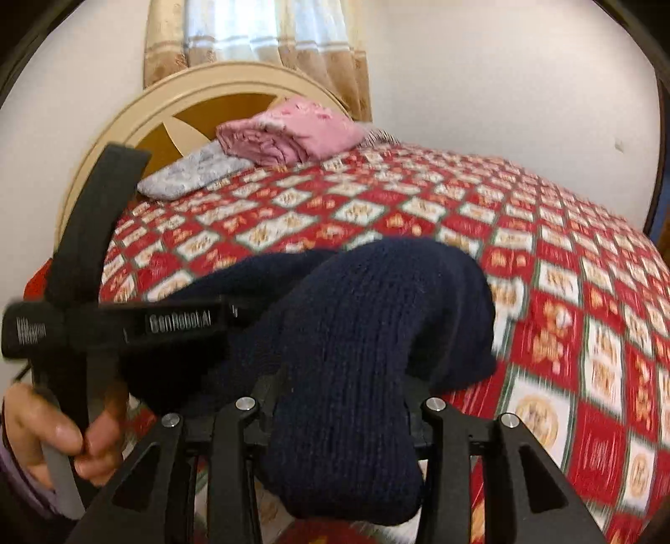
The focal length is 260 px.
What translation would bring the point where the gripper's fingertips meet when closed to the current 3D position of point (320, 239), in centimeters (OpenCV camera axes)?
(-3.0, -11.4, 27.6)

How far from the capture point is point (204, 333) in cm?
10.3

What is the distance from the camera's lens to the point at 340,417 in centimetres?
7.0

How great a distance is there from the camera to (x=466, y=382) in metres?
0.185

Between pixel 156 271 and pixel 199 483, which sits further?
pixel 156 271

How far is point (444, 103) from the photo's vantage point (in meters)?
1.417

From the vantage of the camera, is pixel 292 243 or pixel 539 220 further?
pixel 539 220

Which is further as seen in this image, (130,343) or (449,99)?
(449,99)

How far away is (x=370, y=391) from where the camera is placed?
0.075m

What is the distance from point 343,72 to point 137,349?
1.886m

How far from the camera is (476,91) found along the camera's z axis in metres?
1.250

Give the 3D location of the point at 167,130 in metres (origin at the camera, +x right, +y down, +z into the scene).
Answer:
(-0.725, -0.673, 0.759)

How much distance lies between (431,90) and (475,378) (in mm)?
2048

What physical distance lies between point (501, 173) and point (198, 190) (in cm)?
115.7

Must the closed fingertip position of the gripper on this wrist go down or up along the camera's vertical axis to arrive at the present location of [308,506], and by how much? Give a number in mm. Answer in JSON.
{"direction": "down", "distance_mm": 29}

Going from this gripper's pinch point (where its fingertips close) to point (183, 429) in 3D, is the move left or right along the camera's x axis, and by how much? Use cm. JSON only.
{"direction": "left", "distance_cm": 4.9}

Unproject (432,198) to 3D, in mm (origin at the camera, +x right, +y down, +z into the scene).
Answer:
(218, -209, 544)

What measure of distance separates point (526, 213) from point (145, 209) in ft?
3.840

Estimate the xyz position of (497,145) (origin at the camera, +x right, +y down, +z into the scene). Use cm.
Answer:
(115.7, -104.3, 139.8)

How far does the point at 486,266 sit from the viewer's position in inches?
13.33

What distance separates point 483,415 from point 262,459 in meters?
0.187

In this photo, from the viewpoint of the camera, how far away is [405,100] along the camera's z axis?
60.05 inches

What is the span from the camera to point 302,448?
0.065m

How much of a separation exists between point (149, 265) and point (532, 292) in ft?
2.048

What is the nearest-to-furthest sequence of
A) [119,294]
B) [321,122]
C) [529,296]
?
[529,296], [119,294], [321,122]

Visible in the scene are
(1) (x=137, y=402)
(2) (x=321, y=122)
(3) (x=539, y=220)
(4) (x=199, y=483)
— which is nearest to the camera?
(4) (x=199, y=483)

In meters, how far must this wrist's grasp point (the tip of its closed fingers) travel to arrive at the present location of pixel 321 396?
0.054
